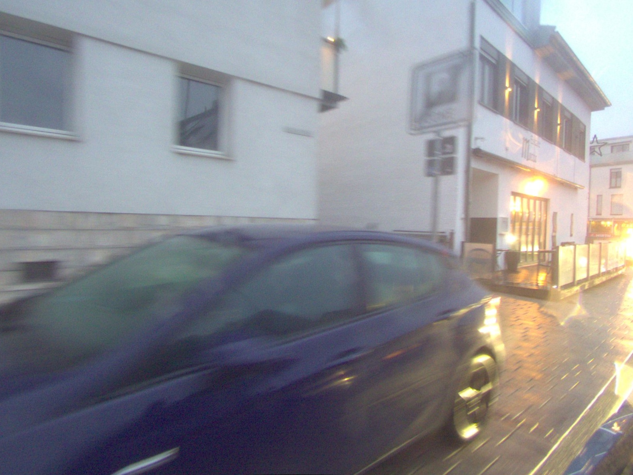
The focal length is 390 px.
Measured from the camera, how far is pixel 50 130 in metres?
4.35

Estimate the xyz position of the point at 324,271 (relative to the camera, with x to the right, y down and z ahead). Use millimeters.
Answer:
(68, 314, 3768)

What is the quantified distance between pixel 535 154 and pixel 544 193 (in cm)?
184

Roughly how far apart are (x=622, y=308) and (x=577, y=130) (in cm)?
1312

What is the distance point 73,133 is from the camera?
4.49 meters

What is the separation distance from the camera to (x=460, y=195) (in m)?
9.90

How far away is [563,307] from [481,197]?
5450mm

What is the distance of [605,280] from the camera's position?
11.7 meters

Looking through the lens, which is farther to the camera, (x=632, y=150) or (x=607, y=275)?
(x=632, y=150)

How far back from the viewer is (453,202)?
9.97m

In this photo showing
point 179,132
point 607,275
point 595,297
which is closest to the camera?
point 179,132

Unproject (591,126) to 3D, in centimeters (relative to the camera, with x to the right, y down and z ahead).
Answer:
(1348, -527, 2003)

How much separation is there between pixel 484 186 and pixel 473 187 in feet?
7.81

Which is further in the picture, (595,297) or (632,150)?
(632,150)

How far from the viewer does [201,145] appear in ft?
18.2

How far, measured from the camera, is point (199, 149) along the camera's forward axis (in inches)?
217

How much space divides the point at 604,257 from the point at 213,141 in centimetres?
1108

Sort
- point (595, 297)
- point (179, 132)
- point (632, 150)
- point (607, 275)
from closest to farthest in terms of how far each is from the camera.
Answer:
1. point (179, 132)
2. point (595, 297)
3. point (607, 275)
4. point (632, 150)

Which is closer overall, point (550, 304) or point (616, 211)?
point (550, 304)

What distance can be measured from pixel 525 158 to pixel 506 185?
6.14ft

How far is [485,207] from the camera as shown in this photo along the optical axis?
39.6 ft

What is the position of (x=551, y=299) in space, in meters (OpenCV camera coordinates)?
(4.83, 1.23, 8.41)

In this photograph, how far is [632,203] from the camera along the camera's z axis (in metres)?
48.8
